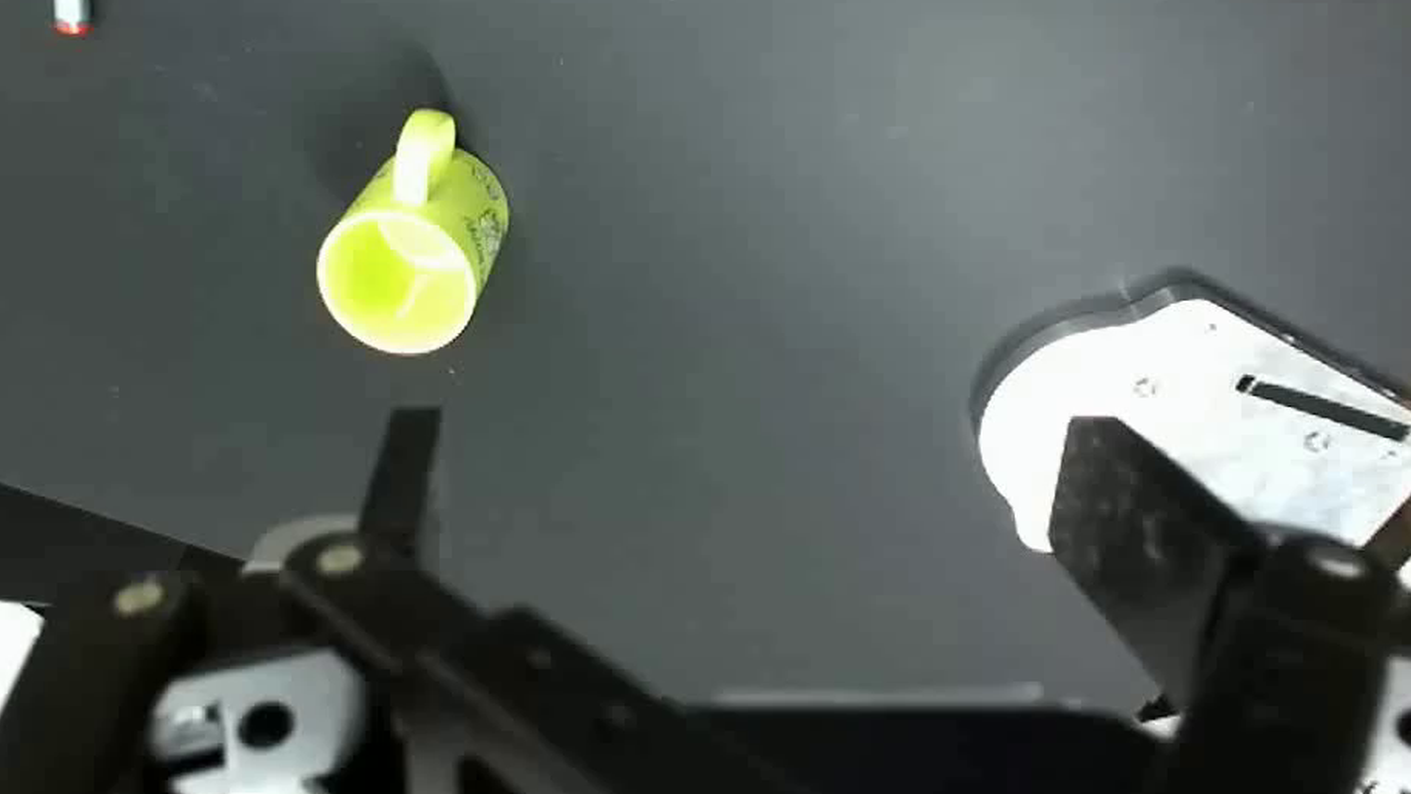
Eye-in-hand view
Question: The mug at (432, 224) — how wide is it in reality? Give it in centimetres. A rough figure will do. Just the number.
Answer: 8

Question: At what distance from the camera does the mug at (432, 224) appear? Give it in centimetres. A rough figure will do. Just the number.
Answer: 58

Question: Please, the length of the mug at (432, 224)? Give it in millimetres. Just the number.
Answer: 123

